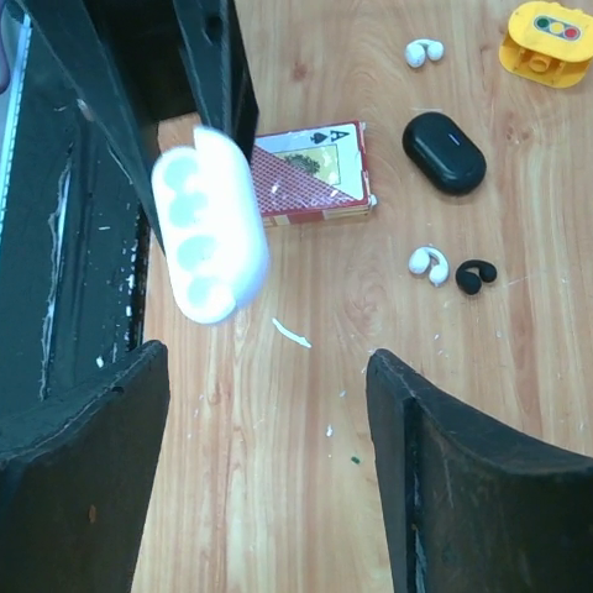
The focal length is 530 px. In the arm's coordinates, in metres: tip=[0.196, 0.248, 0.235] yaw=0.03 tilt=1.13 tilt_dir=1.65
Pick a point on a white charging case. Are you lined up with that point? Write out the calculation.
White charging case: at (210, 222)
Where the gripper would land, going straight down: (319, 398)
Error right in the picture ~ -0.023 m
Error up in the picture ~ 0.050 m
Picture right, in the arm's axes = (cos(yaw), sin(yaw)) = (cos(0.03), sin(0.03)) = (1.000, 0.030)
Picture up, in the arm's axes = (-sin(yaw), cos(yaw)) = (-0.030, 1.000)
Move = error right * picture right + error up * picture up = -0.023 * (1.000, 0.030) + 0.050 * (-0.030, 1.000) = (-0.025, 0.049) m
Goal = tip + move = (0.196, 0.248) + (-0.025, 0.049) = (0.171, 0.297) m
Distance to move = sqrt((-0.025)**2 + 0.049**2) = 0.055 m
Lined up (within 0.02 m)? 0.055 >= 0.02, so no
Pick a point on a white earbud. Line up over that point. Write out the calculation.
White earbud: at (425, 253)
Where the gripper would land, going straight down: (319, 398)
Error right in the picture ~ 0.076 m
Error up in the picture ~ 0.094 m
Picture right, in the arm's axes = (cos(yaw), sin(yaw)) = (cos(0.03), sin(0.03)) = (1.000, 0.030)
Picture up, in the arm's axes = (-sin(yaw), cos(yaw)) = (-0.030, 1.000)
Move = error right * picture right + error up * picture up = 0.076 * (1.000, 0.030) + 0.094 * (-0.030, 1.000) = (0.073, 0.096) m
Goal = tip + move = (0.196, 0.248) + (0.073, 0.096) = (0.269, 0.344) m
Distance to move = sqrt(0.073**2 + 0.096**2) = 0.121 m
Lined up already (within 0.02 m)? 0.121 >= 0.02, so no
